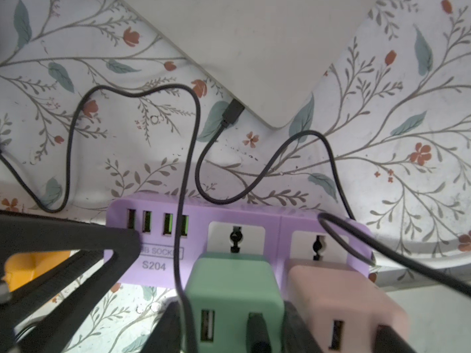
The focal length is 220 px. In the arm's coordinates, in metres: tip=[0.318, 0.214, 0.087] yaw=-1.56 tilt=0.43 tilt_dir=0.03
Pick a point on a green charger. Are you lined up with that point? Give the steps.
Green charger: at (232, 288)
Going straight down, the gripper lands at: (232, 317)
Gap right in the picture ≈ 0.000 m
Gap up in the picture ≈ 0.015 m
Picture right, in the arm's axes = (cos(yaw), sin(yaw)) = (cos(-1.56), sin(-1.56)) = (0.011, -1.000)
Picture up, in the arm's axes = (-sin(yaw), cos(yaw)) = (1.000, 0.011)
Move = gap right × picture right + gap up × picture up = 0.000 × (0.011, -1.000) + 0.015 × (1.000, 0.011) = (0.015, 0.000) m
New position = tip + move = (0.318, 0.214) + (0.015, 0.000) = (0.333, 0.214) m
Distance to move = √(0.015² + 0.000²) = 0.015 m
Lined up (within 0.02 m)? 0.015 < 0.02, so yes
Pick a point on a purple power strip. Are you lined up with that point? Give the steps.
Purple power strip: at (273, 219)
Going straight down, the gripper lands at: (232, 317)
Gap right in the picture ≈ 0.024 m
Gap up in the picture ≈ 0.034 m
Picture right, in the arm's axes = (cos(yaw), sin(yaw)) = (cos(-1.56), sin(-1.56)) = (0.011, -1.000)
Picture up, in the arm's axes = (-sin(yaw), cos(yaw)) = (1.000, 0.011)
Move = gap right × picture right + gap up × picture up = 0.024 × (0.011, -1.000) + 0.034 × (1.000, 0.011) = (0.034, -0.024) m
New position = tip + move = (0.318, 0.214) + (0.034, -0.024) = (0.352, 0.190) m
Distance to move = √(0.034² + (-0.024)²) = 0.042 m
Lined up (within 0.02 m)? 0.042 ≥ 0.02, so no
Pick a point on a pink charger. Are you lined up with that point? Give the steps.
Pink charger: at (342, 304)
Going straight down, the gripper lands at: (232, 317)
Gap right in the picture ≈ 0.046 m
Gap up in the picture ≈ 0.007 m
Picture right, in the arm's axes = (cos(yaw), sin(yaw)) = (cos(-1.56), sin(-1.56)) = (0.011, -1.000)
Picture up, in the arm's axes = (-sin(yaw), cos(yaw)) = (1.000, 0.011)
Move = gap right × picture right + gap up × picture up = 0.046 × (0.011, -1.000) + 0.007 × (1.000, 0.011) = (0.008, -0.046) m
New position = tip + move = (0.318, 0.214) + (0.008, -0.046) = (0.326, 0.168) m
Distance to move = √(0.008² + (-0.046)²) = 0.047 m
Lined up (within 0.02 m)? 0.047 ≥ 0.02, so no
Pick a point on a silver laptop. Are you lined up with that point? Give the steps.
Silver laptop: at (259, 46)
Going straight down, the gripper lands at: (232, 317)
Gap right in the picture ≈ 0.016 m
Gap up in the picture ≈ 0.138 m
Picture right, in the arm's axes = (cos(yaw), sin(yaw)) = (cos(-1.56), sin(-1.56)) = (0.011, -1.000)
Picture up, in the arm's axes = (-sin(yaw), cos(yaw)) = (1.000, 0.011)
Move = gap right × picture right + gap up × picture up = 0.016 × (0.011, -1.000) + 0.138 × (1.000, 0.011) = (0.138, -0.014) m
New position = tip + move = (0.318, 0.214) + (0.138, -0.014) = (0.456, 0.200) m
Distance to move = √(0.138² + (-0.014)²) = 0.139 m
Lined up (within 0.02 m)? 0.139 ≥ 0.02, so no
